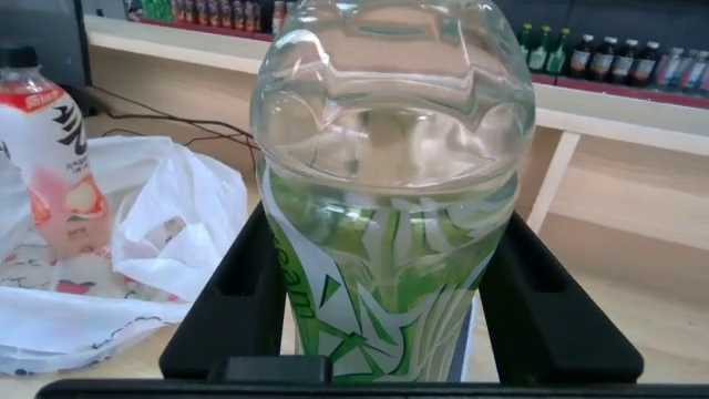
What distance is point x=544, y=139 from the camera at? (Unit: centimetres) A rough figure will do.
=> Around 44 centimeters.
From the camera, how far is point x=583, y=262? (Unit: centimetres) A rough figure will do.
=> Around 43 centimeters.
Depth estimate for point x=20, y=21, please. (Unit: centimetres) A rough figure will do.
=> Around 53 centimeters.
